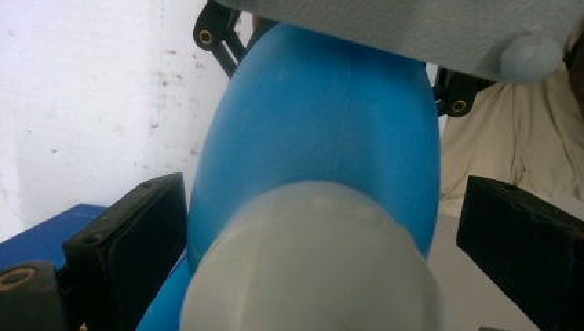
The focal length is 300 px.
Tell me the distance between point 555,305 and point 194,138. Report lengths in centimeters. Answer in JSON. -> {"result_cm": 31.2}
Is point 22,225 nearer to the camera than point 555,305, or the other way round? Answer in JSON. -> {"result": "point 555,305"}
Ranking point 553,109 and point 8,88 by distance from the camera, which comes out farther? Answer in JSON. -> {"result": "point 553,109"}
depth from camera for point 489,106
Report lengths in centimeters. Answer in JSON. -> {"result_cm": 46.3}
Check which of point 194,138 and point 511,248 is farther from the camera. Answer in JSON. -> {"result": "point 194,138"}
How far is point 489,106 away from point 22,225 in centimeters? Answer in JSON. -> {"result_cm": 66.0}
Please compute the straight-line distance between point 8,88 and point 553,109. Report lengths in centimeters. Answer in JSON. -> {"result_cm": 68.5}
